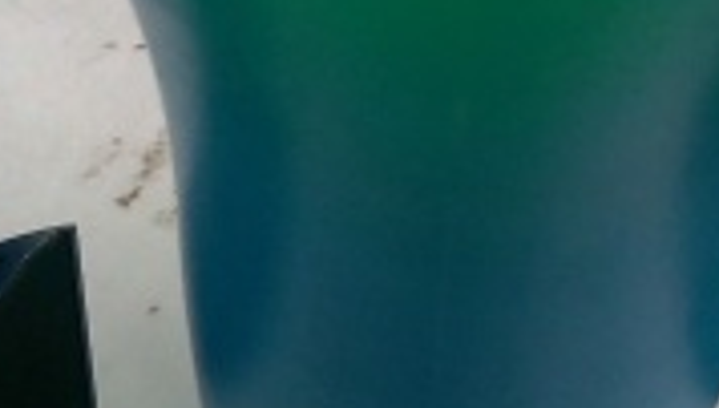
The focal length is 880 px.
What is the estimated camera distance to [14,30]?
227 mm

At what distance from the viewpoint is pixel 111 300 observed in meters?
0.176

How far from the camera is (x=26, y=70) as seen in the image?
0.217 m

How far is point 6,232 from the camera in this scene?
187 millimetres

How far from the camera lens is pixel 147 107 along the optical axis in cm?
20.8

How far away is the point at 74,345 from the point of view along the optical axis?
10.2 cm

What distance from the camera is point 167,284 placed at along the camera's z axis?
178mm

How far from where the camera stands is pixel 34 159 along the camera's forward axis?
0.199 metres

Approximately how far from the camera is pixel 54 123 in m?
0.206
